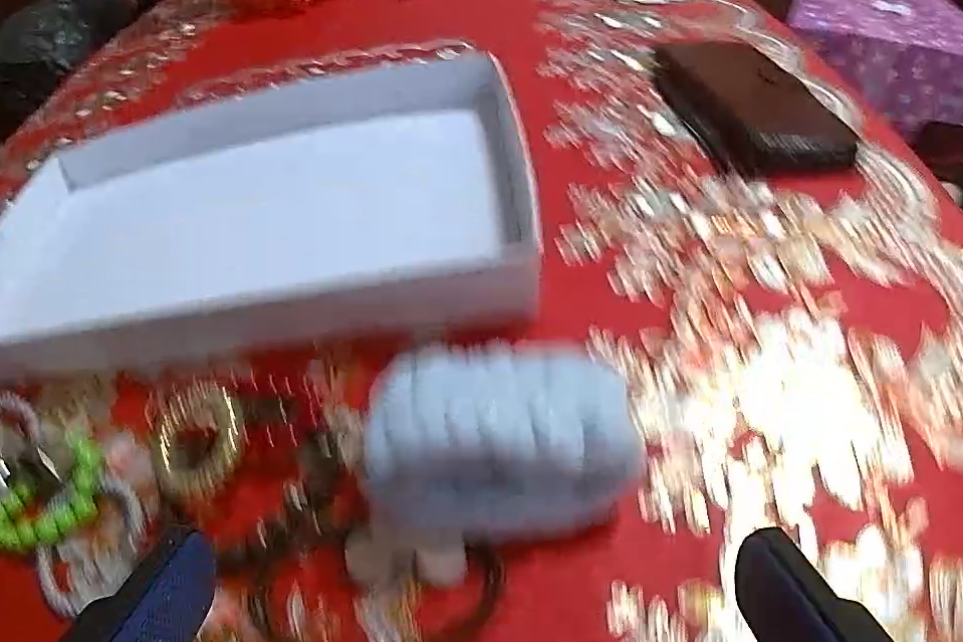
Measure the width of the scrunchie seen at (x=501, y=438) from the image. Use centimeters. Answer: Probably around 7.8 cm.
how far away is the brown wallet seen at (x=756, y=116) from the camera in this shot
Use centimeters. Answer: That's 31.0 cm.
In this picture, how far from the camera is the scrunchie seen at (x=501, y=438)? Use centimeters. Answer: Somewhere near 16.2 cm.
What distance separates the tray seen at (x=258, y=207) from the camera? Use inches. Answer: Approximately 13.0 in.
